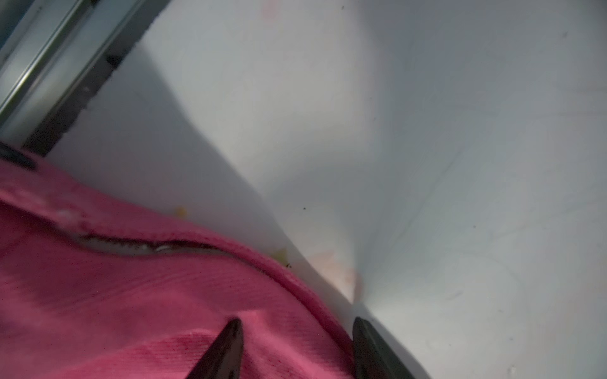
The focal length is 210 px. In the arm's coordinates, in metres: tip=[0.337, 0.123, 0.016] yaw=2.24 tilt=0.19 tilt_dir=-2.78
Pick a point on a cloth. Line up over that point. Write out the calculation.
Cloth: pixel (156, 330)
Going straight down, the gripper lands at: (297, 322)
Error right in the picture ≈ -0.056 m
Error up in the picture ≈ 0.007 m (measured parallel to the ground, though from here the point appears below the landing spot)
Picture right, in the arm's axes = (cos(yaw), sin(yaw)) = (cos(2.24), sin(2.24)) = (-0.620, 0.784)
Picture up, in the arm's axes = (-sin(yaw), cos(yaw)) = (-0.784, -0.620)
Move = error right × picture right + error up × picture up = -0.056 × (-0.620, 0.784) + 0.007 × (-0.784, -0.620) = (0.029, -0.048) m
New position = tip + move = (0.337, 0.123) + (0.029, -0.048) = (0.366, 0.075) m
Distance to move = √(0.029² + (-0.048)²) = 0.056 m
Already lined up (within 0.02 m)? 0.056 ≥ 0.02, so no
